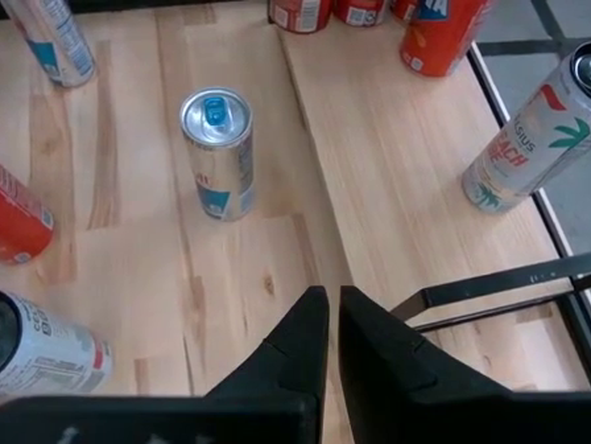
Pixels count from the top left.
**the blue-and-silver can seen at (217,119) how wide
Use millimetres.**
47 millimetres

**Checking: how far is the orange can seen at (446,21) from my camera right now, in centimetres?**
38.3 centimetres

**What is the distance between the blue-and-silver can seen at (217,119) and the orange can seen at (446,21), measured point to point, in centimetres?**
23.3 centimetres

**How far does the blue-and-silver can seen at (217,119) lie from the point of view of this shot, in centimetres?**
30.9 centimetres

